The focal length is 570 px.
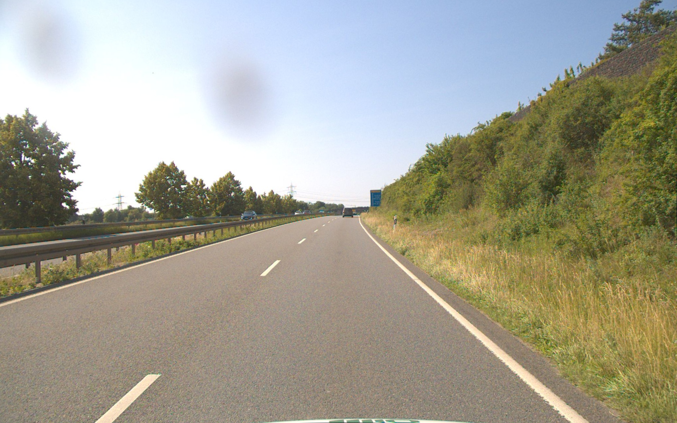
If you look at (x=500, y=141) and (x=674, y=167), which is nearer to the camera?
(x=674, y=167)

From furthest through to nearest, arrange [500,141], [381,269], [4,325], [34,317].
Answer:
[500,141], [381,269], [34,317], [4,325]

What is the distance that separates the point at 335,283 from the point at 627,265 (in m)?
5.84

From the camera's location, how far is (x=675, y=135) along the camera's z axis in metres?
12.1

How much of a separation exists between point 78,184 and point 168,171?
91.0ft

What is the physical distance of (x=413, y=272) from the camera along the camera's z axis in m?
14.1

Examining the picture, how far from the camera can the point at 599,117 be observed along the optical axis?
20355 mm

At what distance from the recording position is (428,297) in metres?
10.2

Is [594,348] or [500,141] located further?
[500,141]

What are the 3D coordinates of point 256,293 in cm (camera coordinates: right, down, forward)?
(-159, 149, 1038)

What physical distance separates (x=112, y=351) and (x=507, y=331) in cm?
477

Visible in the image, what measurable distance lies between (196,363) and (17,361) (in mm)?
1805

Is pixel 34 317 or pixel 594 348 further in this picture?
pixel 34 317

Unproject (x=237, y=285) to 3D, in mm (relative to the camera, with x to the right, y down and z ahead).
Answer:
(-2167, 1499, 11597)

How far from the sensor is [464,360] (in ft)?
19.3

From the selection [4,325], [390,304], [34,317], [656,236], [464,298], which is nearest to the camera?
[4,325]

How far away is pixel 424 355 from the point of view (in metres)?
6.06

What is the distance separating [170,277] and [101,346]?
6.39 metres

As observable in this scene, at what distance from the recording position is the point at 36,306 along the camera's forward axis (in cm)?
919

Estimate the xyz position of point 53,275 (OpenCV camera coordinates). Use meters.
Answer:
(-6.24, 1.38, 12.21)

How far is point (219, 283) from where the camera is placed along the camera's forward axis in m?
11.9

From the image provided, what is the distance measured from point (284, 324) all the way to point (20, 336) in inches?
128

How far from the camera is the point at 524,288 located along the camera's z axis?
30.5 feet
